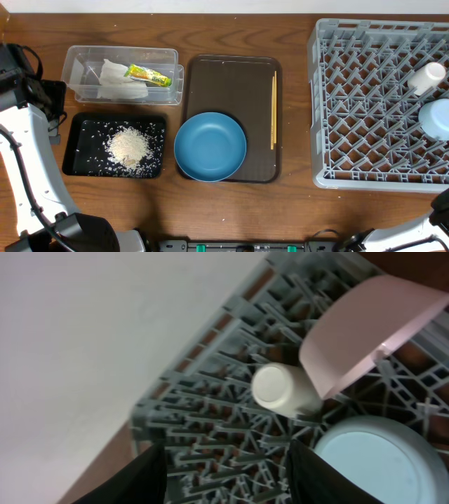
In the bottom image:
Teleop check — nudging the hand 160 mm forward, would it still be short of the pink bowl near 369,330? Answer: no
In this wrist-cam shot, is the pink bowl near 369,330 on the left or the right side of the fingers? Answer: right
